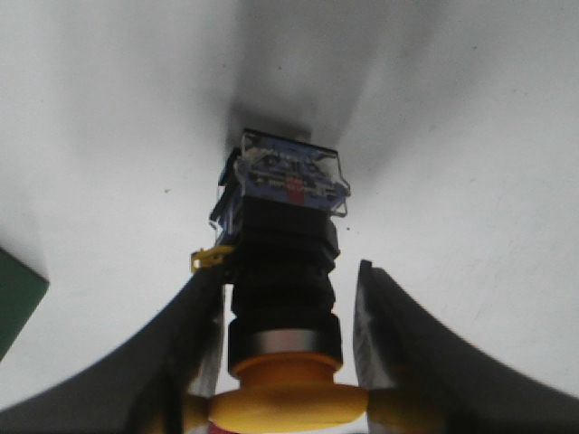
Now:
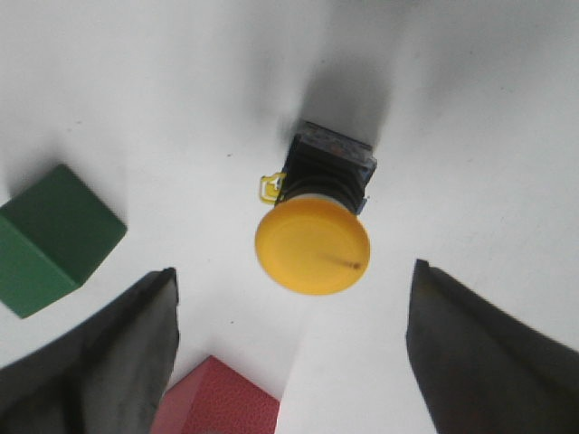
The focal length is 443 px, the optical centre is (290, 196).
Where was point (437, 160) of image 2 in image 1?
[431, 182]
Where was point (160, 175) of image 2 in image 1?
[80, 220]
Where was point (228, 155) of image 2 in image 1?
[165, 191]
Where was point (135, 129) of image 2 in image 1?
[36, 167]
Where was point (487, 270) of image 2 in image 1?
[492, 298]
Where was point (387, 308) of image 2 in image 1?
hidden
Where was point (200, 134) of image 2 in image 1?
[124, 168]
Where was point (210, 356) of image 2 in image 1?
hidden
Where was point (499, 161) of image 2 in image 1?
[508, 178]
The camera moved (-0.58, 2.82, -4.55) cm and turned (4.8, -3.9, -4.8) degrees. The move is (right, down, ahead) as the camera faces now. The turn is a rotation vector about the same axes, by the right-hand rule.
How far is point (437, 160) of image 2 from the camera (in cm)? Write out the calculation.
In image 1: (431, 182)
Lens distortion: small
Corrected for the turn = (431, 182) rotated by (-4.8, 3.9, 4.8) degrees = (464, 233)
Disparity in y = 233 - 160 = 73 px
Pixels from centre = 233 - 196 = 37 px
Depth = (focal length * move down - pixels from centre * move ahead) / disparity = (443 * 2.82 - 37 * (-4.55)) / 73 = (1249.26 - (-168.35)) / 73 = 1417.61 / 73 = 19.4 cm
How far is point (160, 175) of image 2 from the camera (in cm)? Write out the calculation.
In image 1: (80, 220)
Lens distortion: small
Corrected for the turn = (80, 220) rotated by (-4.8, 3.9, 4.8) degrees = (112, 240)
Disparity in y = 240 - 175 = 65 px
Pixels from centre = 240 - 196 = 44 px
Depth = (focal length * move down - pixels from centre * move ahead) / disparity = (443 * 2.82 - 44 * (-4.55)) / 65 = (1249.26 - (-200.2)) / 65 = 1449.46 / 65 = 22.3 cm
